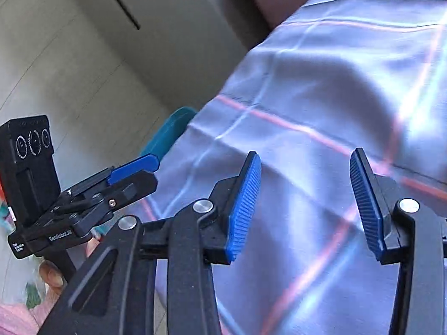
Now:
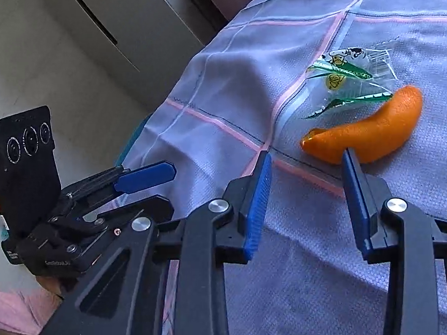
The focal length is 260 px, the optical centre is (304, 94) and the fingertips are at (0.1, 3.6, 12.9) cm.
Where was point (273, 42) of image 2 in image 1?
[364, 46]
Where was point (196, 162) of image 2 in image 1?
[286, 177]
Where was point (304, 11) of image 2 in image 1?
[391, 16]
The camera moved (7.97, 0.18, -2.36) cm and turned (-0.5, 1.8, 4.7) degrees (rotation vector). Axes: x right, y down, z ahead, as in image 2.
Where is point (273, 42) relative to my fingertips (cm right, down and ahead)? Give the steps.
In image 1: (364, 46)
Lens distortion: small
Without the rotation = (364, 46) rotated by (0.5, -1.8, -4.7) degrees = (351, 40)
Shift in x = 351 - 273 = 78 px
Pixels from centre = 351 - 304 = 47 px
Depth = (focal length × move right - pixels from centre × move ahead) / shift = (260 × 7.97 - 47 × (-2.36)) / 78 = (2072.2 - (-110.92)) / 78 = 2183.12 / 78 = 28.0 cm
Right of the camera = (x - centre x) × depth / focal length = (273 - 304) × 28.0 / 260 = -3.3 cm
Down from the camera = (y - centre y) × depth / focal length = (42 - 94) × 28.0 / 260 = -5.6 cm
Offset = (right, down, depth) - fingertips = (-3.3, -5.6, 28.0) - (0.1, 3.6, 12.9) = (-3.4, -9.2, 15.1) cm
If I closed now, would that point be between the fingertips? no
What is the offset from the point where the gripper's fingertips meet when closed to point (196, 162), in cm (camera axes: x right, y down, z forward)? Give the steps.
In image 1: (286, 177)
Lens distortion: too large to triangulate
Depth by eye ≈ 20.0 cm
Right of the camera ≈ -9.1 cm
Down from the camera ≈ 5.8 cm
Offset = (right, down, depth) - fingertips = (-9.1, 5.8, 20.0) - (0.1, 3.6, 12.9) = (-9.2, 2.2, 7.1) cm
If I closed now, would that point be between the fingertips? no
